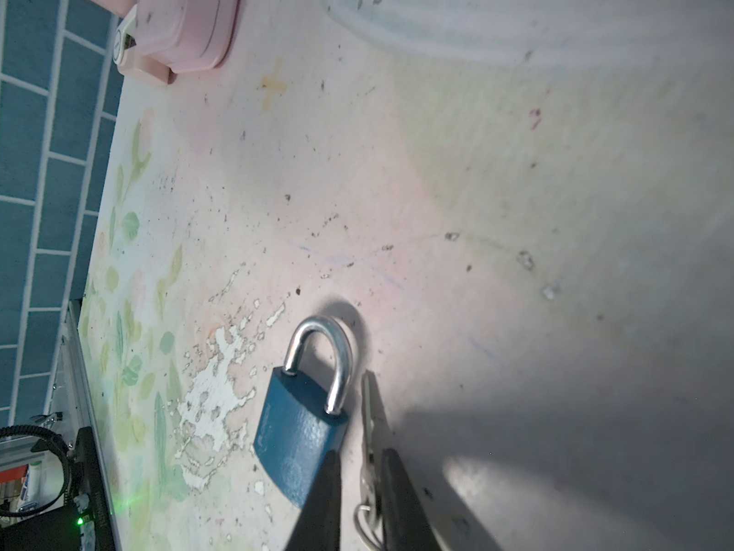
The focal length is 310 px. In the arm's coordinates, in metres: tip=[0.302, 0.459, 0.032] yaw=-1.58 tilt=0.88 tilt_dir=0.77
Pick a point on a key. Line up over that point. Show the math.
Key: at (369, 419)
Going straight down, the gripper lands at: (374, 454)
Gap right in the picture ≈ -0.002 m
Gap up in the picture ≈ 0.010 m
Picture right, in the arm's axes = (cos(yaw), sin(yaw)) = (cos(-1.58), sin(-1.58)) = (-0.009, -1.000)
Picture up, in the arm's axes = (-sin(yaw), cos(yaw)) = (1.000, -0.009)
Move = gap right · picture right + gap up · picture up = -0.002 · (-0.009, -1.000) + 0.010 · (1.000, -0.009) = (0.010, 0.002) m
Goal = tip + move = (0.302, 0.459) + (0.010, 0.002) = (0.312, 0.461) m
Length of the move = √(0.010² + 0.002²) = 0.010 m
Lined up before the move (within 0.02 m)? 0.010 < 0.02, so yes
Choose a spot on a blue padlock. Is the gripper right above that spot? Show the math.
Blue padlock: at (299, 444)
Going straight down, the gripper lands at: (374, 454)
Gap right in the picture ≈ -0.025 m
Gap up in the picture ≈ 0.001 m
Picture right, in the arm's axes = (cos(yaw), sin(yaw)) = (cos(-1.58), sin(-1.58)) = (-0.009, -1.000)
Picture up, in the arm's axes = (-sin(yaw), cos(yaw)) = (1.000, -0.009)
Move = gap right · picture right + gap up · picture up = -0.025 · (-0.009, -1.000) + 0.001 · (1.000, -0.009) = (0.001, 0.025) m
Goal = tip + move = (0.302, 0.459) + (0.001, 0.025) = (0.303, 0.484) m
Length of the move = √(0.001² + 0.025²) = 0.025 m
Lined up (within 0.02 m)? 0.025 ≥ 0.02, so no
